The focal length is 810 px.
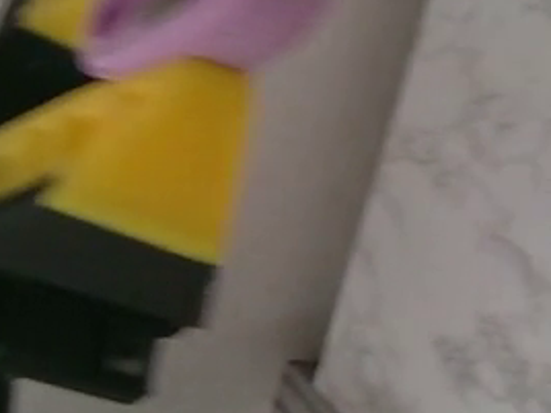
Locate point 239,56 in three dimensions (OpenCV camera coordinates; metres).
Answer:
(-0.006, -0.025, 0.138)

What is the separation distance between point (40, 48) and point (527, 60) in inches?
17.62

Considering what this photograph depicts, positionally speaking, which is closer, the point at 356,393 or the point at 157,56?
the point at 157,56

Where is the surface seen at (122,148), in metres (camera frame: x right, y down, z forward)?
(-0.026, -0.010, 0.142)

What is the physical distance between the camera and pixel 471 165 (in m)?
0.61

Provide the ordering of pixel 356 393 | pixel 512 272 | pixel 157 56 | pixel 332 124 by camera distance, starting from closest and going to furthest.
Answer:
pixel 157 56, pixel 512 272, pixel 356 393, pixel 332 124

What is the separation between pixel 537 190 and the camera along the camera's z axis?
1.757 feet

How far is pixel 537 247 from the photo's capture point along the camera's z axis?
20.67 inches

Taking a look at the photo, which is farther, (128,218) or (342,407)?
(342,407)

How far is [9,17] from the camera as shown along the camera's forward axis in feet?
0.68

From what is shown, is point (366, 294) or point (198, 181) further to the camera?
point (366, 294)

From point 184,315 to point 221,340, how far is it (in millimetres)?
640

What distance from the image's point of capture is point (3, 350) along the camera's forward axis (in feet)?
0.64

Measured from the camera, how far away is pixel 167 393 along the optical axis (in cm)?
79.2

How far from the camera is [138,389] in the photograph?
20.5cm

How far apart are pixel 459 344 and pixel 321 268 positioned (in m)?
0.25

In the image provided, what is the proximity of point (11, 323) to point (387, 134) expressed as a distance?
576 mm

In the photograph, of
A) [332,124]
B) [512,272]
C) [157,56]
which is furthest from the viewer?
[332,124]

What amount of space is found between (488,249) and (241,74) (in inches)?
18.21

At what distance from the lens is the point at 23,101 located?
0.690 feet

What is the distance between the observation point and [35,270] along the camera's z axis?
16.6 cm

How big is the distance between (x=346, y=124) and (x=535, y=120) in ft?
0.86

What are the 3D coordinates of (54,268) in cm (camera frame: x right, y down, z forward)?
(-4.3, 1.2, 16.3)
